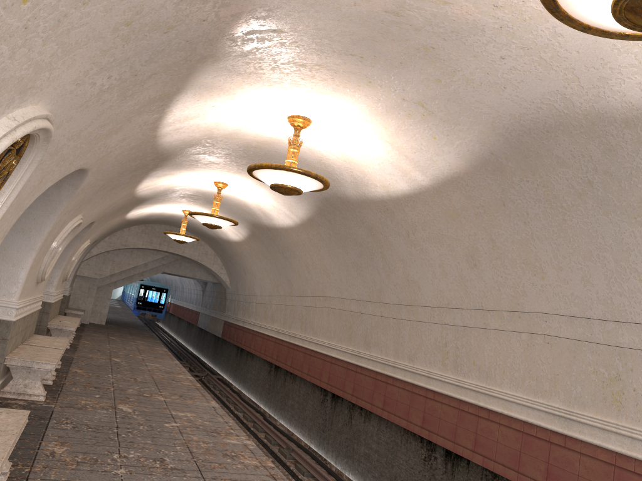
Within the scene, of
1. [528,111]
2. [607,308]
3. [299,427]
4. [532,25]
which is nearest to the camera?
[532,25]

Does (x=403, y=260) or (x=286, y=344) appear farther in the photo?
(x=286, y=344)

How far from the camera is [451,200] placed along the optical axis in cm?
670

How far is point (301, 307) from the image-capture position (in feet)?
44.2

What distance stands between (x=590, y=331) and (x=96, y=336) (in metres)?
14.6

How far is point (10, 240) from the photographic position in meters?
7.08

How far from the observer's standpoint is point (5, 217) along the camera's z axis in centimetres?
438

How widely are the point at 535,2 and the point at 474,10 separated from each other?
16.2 inches

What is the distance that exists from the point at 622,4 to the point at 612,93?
2158mm

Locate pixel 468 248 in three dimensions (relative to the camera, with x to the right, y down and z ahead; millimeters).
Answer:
(1844, 98, 6943)

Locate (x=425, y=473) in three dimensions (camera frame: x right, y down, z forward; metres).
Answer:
(1.48, 3.30, 7.86)

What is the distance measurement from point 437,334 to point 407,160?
8.95 feet

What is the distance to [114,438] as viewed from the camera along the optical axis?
6.16 metres

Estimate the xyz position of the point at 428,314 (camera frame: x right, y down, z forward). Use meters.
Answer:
(1.59, 1.09, 8.22)

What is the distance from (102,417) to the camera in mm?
6985

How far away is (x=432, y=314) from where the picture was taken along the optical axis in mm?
8121

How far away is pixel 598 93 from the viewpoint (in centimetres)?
418

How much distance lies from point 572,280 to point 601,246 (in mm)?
570

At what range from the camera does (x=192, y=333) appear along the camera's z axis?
92.7 ft

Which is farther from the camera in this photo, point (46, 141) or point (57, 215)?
point (57, 215)

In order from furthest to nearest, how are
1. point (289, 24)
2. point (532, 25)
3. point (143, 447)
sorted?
point (143, 447), point (289, 24), point (532, 25)

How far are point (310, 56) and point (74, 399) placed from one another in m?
5.80

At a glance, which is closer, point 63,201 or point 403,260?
point 63,201
